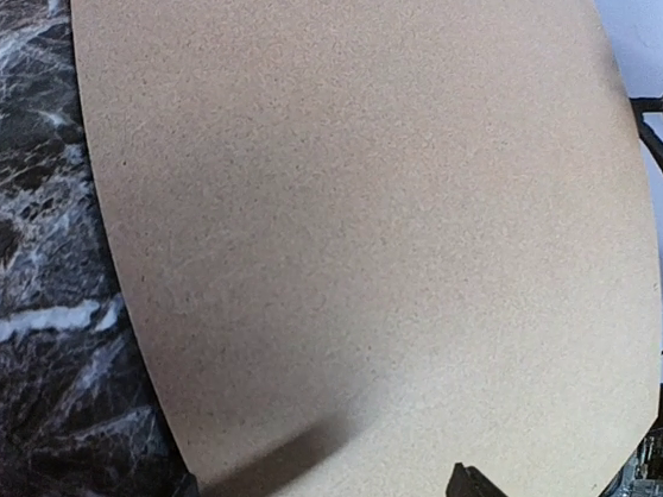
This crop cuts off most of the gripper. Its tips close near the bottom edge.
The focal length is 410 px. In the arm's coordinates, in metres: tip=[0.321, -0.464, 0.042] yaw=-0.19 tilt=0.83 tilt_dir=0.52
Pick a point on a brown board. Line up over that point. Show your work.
Brown board: pixel (376, 197)
Where the gripper would land: (281, 470)
Error right in the picture ≈ 0.029 m
Error up in the picture ≈ 0.080 m
Picture right, in the arm's axes = (cos(yaw), sin(yaw)) = (cos(-0.19), sin(-0.19)) = (0.982, -0.189)
Picture up, in the arm's axes = (-sin(yaw), cos(yaw)) = (0.189, 0.982)
Move = error right * picture right + error up * picture up = 0.029 * (0.982, -0.189) + 0.080 * (0.189, 0.982) = (0.044, 0.073) m
Goal = tip + move = (0.321, -0.464) + (0.044, 0.073) = (0.365, -0.391) m
Length of the move = sqrt(0.044^2 + 0.073^2) = 0.085 m
Lined up to begin with (within 0.02 m)? 0.085 >= 0.02, so no
